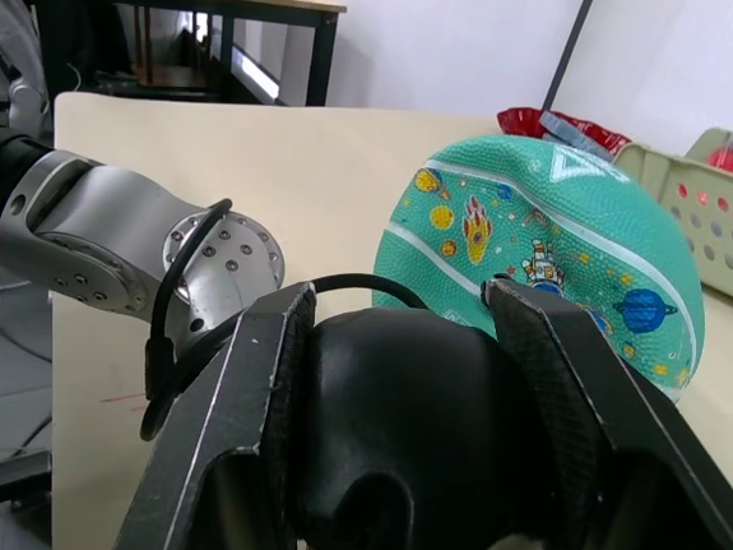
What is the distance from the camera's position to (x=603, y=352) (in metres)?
0.068

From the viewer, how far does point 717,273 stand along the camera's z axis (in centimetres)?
45.6

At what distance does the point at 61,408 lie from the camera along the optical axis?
0.262m

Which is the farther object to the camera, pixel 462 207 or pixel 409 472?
pixel 462 207

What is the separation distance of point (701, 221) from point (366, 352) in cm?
49.2

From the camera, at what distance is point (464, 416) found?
6.9 cm

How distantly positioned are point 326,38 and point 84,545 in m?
1.388

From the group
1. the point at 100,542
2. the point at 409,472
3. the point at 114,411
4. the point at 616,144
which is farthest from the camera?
the point at 616,144

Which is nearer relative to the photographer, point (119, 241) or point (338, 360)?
point (338, 360)

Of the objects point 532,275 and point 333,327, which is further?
point 532,275

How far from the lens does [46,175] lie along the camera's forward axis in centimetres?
22.0

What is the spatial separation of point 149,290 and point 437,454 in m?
0.192

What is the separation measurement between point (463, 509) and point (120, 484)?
22.4 centimetres

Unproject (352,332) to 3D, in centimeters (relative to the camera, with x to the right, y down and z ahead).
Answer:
(-0.2, 0.9, 8.1)

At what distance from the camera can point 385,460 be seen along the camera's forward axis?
6.4cm

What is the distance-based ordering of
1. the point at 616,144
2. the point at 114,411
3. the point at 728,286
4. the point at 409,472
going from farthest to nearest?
the point at 616,144 > the point at 728,286 > the point at 114,411 > the point at 409,472

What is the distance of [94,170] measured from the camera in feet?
0.762

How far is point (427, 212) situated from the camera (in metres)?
0.267

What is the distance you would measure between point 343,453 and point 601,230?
0.617ft

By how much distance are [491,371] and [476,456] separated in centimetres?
1.5

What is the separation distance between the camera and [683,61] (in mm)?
769

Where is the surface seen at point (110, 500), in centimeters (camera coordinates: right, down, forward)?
(-11.8, 10.4, 22.6)

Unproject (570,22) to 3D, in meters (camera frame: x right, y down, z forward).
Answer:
(0.394, -0.488, 0.956)
